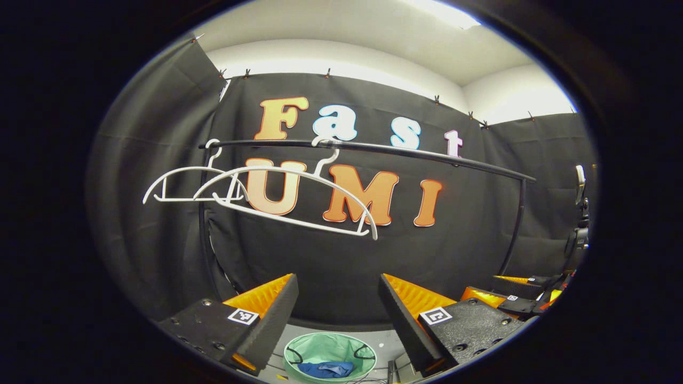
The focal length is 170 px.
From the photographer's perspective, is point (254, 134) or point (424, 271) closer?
point (254, 134)

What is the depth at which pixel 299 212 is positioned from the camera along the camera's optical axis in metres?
0.833

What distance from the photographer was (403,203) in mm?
855

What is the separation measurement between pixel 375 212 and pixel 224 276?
1.043 m

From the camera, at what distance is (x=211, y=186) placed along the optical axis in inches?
29.89

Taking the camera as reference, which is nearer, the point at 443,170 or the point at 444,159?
the point at 444,159

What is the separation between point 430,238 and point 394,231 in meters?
0.256

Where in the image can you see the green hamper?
(299, 349)

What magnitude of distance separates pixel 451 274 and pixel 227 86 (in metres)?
2.129

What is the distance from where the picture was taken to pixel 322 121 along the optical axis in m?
0.797

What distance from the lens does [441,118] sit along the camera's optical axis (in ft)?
2.747

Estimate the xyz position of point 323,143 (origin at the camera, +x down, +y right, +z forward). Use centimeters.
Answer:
(-11.0, -3.2, 30.7)

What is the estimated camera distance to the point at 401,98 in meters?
0.818

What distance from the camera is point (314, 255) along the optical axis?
2.834ft

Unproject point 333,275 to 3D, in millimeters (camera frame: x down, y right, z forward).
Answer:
(531, -44, 884)

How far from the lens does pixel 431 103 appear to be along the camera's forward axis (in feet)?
2.726

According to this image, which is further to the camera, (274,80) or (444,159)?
(274,80)

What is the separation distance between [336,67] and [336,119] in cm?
48.3
